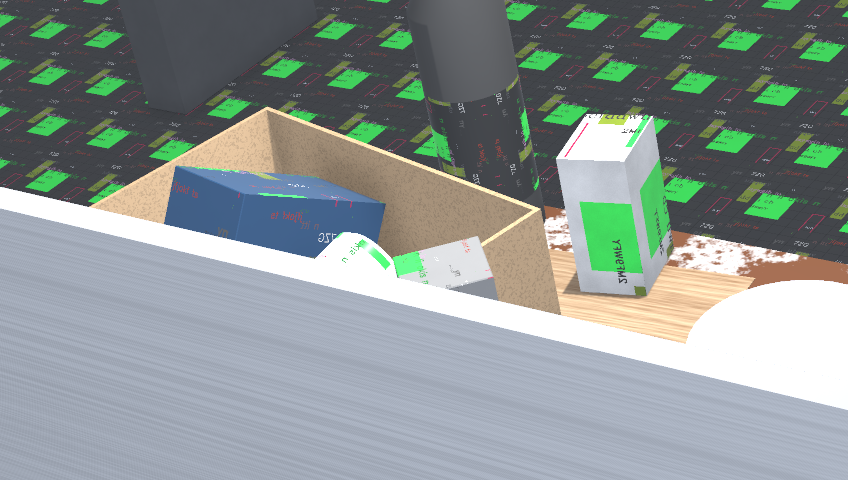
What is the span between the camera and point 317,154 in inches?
80.05

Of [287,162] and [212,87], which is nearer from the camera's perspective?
[287,162]

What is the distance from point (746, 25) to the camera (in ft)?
14.349

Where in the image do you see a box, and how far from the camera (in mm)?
[270, 209], 1881 mm

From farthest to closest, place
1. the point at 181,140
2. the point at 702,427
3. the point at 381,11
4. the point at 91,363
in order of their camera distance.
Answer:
1. the point at 381,11
2. the point at 181,140
3. the point at 91,363
4. the point at 702,427

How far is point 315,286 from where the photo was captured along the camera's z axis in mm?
1162

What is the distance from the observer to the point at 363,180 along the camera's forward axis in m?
1.992

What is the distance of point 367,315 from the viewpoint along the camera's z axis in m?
1.148

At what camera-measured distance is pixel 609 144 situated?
1839 millimetres

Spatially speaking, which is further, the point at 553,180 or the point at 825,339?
the point at 553,180

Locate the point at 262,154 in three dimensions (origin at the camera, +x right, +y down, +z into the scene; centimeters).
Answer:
(-15.6, -8.3, 207.8)

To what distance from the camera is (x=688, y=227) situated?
374.9 cm

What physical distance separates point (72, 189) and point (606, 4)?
1195mm

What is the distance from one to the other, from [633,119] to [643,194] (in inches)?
2.63

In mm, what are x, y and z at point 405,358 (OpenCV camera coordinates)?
(-10, 63, 1148)

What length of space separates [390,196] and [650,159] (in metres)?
0.250

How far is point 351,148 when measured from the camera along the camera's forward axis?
1.981 metres

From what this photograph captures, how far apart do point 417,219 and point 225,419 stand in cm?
69.1
